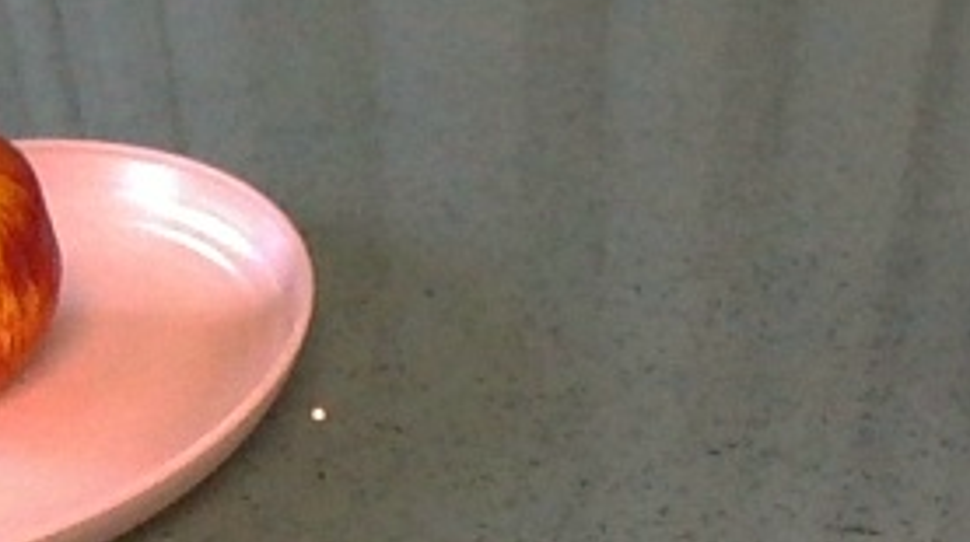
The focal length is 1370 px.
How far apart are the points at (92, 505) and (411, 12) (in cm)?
35.6
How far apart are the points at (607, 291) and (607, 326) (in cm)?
1.7
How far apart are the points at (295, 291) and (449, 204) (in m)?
0.10
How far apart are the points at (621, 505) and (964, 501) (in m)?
0.08
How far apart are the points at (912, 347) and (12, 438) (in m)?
0.25
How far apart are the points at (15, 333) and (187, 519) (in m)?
0.06
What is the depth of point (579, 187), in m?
0.46
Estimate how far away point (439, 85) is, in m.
0.53
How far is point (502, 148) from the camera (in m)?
0.49
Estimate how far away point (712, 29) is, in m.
0.58
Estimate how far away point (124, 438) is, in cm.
35.0
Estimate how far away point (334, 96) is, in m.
0.52
